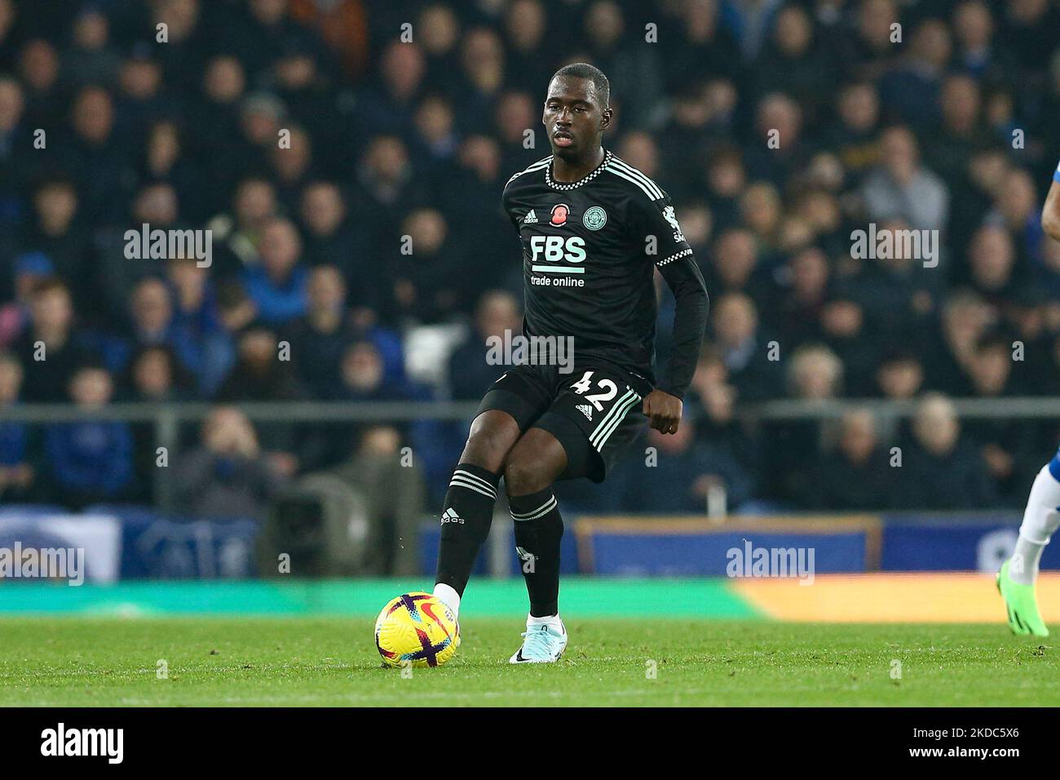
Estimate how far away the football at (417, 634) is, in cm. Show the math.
Opposite edges: (374, 629), (459, 629)
Actual size ≈ 30.5 cm
Size in pixels = 459 - 374 = 85 px
Focal length ≈ 1830 px
Depth = focal length × actual size / size in pixels = 1830 × 30.5 / 85 = 656.6 cm
